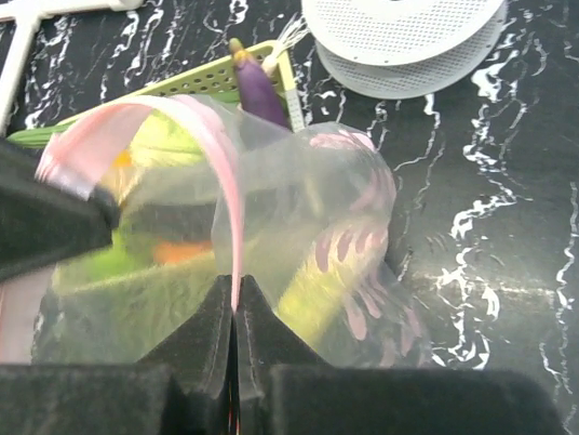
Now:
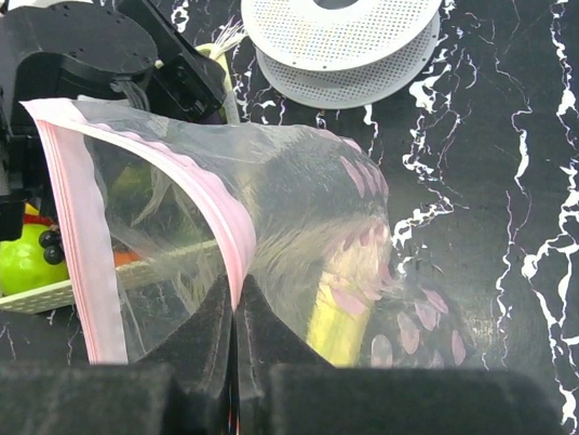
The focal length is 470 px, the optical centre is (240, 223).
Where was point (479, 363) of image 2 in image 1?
[534, 352]
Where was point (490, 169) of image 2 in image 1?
[556, 160]
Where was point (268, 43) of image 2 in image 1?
[329, 37]
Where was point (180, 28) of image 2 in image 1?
[240, 18]
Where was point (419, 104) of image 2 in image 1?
[482, 93]
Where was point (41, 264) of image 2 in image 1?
[121, 253]
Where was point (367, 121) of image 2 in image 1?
[428, 111]
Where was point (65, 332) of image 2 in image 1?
hidden
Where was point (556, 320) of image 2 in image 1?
out of view
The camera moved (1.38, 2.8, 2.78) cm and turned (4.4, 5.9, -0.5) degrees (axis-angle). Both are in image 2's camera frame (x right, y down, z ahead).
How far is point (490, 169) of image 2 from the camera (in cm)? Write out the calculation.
In image 1: (556, 160)
Lens distortion: small
Without the rotation = (556, 160) rotated by (-4.4, -5.9, 0.5) degrees = (489, 201)
Shift in y = 201 − 169 = 32 px
Pixels from centre = 201 − 223 = -22 px
Depth = (focal length × move down − pixels from centre × move ahead) ÷ shift = (470 × 2.8 − (-22) × 2.78) ÷ 32 = (1316 − (-61.16)) ÷ 32 = 1377.16 ÷ 32 = 43.0 cm
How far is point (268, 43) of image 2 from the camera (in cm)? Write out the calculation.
In image 1: (329, 37)
Lens distortion: small
Without the rotation = (329, 37) rotated by (-4.4, -5.9, 0.5) degrees = (279, 80)
Shift in y = 80 − 43 = 37 px
Pixels from centre = 80 − 223 = -143 px
Depth = (focal length × move down − pixels from centre × move ahead) ÷ shift = (470 × 2.8 − (-143) × 2.78) ÷ 37 = (1316 − (-397.54)) ÷ 37 = 1713.54 ÷ 37 = 46.3 cm
